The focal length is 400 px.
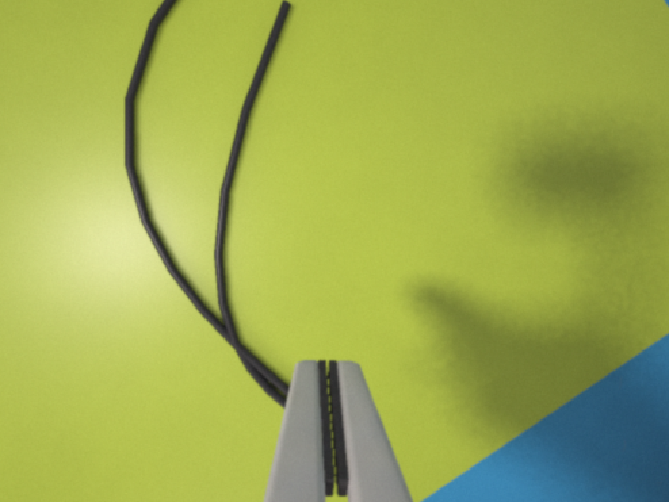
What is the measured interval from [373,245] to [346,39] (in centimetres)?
11.4

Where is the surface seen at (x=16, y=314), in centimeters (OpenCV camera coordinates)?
(-18.8, 3.7, 22.2)

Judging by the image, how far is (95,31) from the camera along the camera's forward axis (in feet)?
0.693

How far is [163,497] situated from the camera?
238 millimetres

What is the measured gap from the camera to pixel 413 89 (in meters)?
0.226

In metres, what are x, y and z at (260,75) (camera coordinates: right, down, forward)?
(-0.041, -0.096, 0.215)

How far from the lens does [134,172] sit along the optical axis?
0.215m

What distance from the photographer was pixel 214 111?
0.220 m

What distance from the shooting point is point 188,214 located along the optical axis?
0.734ft

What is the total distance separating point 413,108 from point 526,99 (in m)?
0.061

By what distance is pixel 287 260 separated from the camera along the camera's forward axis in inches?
9.05

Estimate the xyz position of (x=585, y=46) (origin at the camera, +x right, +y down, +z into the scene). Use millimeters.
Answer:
(134, -110, 231)

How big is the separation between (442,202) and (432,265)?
36mm

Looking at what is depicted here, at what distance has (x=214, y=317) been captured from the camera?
0.226 m

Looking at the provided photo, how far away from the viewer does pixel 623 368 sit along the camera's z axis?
9.90 inches
